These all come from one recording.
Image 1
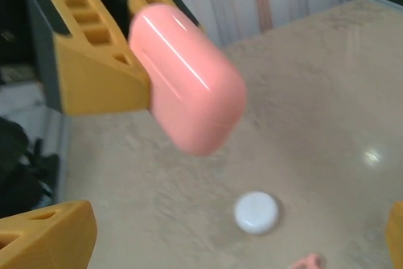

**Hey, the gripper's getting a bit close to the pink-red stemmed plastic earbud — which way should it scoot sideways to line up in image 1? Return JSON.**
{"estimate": "right"}

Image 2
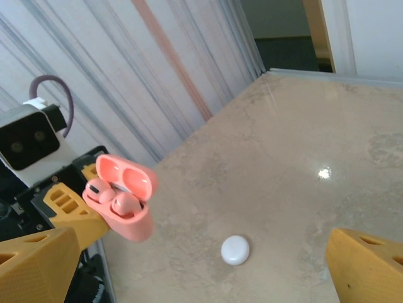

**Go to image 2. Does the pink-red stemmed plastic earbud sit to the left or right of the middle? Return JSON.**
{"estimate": "left"}

